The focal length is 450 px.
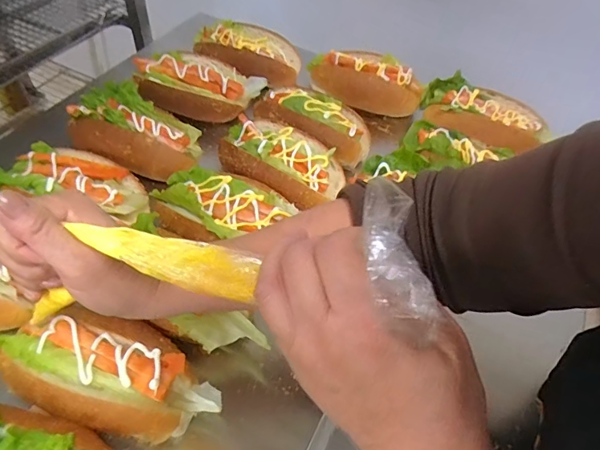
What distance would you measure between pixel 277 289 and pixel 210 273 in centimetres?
4.3

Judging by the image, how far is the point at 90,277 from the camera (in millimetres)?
256

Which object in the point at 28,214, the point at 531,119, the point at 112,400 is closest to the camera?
the point at 28,214

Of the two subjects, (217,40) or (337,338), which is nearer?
(337,338)

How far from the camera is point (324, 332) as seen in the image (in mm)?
189

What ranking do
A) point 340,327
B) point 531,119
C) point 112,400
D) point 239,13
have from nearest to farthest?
point 340,327
point 112,400
point 531,119
point 239,13

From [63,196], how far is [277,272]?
0.494 feet

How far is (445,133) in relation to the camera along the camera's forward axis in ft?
1.865

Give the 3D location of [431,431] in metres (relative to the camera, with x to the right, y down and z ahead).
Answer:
(0.055, 0.086, 0.187)

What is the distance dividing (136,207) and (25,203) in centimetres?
20.7

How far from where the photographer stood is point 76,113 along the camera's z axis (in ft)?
1.690

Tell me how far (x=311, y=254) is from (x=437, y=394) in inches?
3.07

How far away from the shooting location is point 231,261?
232 millimetres

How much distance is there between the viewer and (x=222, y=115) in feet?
1.902

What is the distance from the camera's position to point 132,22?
2.511ft

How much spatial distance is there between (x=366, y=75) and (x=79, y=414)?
0.534 meters

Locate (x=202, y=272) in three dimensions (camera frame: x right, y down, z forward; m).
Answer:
(-0.050, 0.024, 0.228)

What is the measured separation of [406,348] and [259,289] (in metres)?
0.071

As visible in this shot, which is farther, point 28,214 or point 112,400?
point 112,400

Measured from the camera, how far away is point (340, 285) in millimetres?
189

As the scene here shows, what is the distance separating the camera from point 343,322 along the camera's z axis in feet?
0.605

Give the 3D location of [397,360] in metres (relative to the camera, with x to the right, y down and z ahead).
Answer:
(0.039, 0.055, 0.180)

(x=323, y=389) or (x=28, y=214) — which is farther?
(x=28, y=214)
